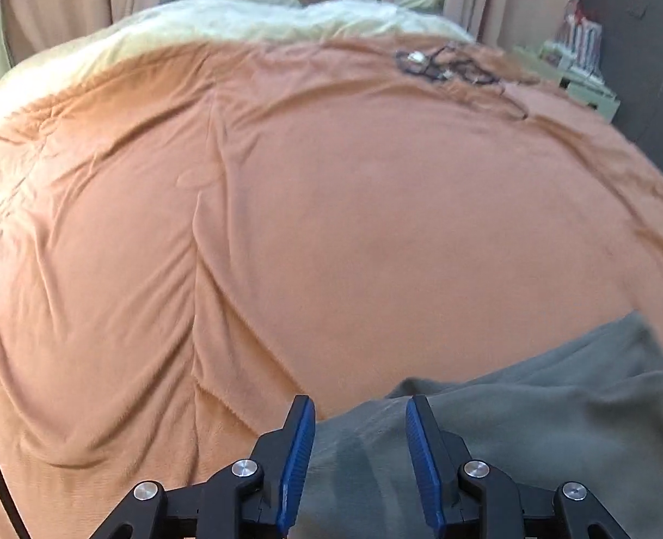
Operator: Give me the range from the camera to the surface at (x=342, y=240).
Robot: 262 millimeters.
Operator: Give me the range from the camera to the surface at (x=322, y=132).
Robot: 379 millimeters.
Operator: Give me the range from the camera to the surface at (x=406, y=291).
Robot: 231 millimeters.
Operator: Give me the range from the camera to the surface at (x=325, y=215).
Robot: 282 millimeters.
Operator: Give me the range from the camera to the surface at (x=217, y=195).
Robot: 306 millimeters.
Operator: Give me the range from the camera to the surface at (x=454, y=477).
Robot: 63 millimeters.
